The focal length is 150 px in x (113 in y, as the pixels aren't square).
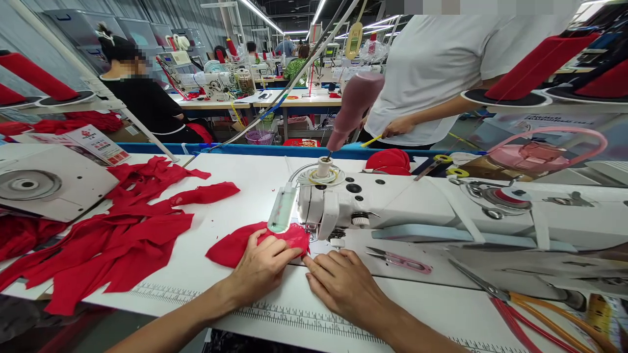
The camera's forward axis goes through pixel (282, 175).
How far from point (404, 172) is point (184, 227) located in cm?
59.3

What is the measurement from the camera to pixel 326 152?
653 mm

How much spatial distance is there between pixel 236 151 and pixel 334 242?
0.639 metres

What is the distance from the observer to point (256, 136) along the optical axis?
1683mm

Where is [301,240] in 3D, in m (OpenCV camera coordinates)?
(0.040, 0.183, 0.327)

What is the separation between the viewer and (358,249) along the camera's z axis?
1.024ft

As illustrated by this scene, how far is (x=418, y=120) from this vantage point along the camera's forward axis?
0.567 meters

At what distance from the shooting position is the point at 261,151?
2.301 feet

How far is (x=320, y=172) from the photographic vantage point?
179 millimetres

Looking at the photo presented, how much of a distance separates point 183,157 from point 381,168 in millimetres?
725

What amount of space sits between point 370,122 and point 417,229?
32.12 inches

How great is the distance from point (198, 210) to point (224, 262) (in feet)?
0.604

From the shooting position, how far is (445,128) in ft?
2.076

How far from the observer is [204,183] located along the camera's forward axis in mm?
479

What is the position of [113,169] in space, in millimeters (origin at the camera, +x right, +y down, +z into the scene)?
(-610, -29, 557)

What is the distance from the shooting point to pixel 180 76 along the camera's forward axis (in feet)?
3.785

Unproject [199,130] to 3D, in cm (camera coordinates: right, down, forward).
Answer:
(-71.7, -52.2, 134.2)

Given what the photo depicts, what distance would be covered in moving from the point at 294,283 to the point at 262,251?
9.6 cm
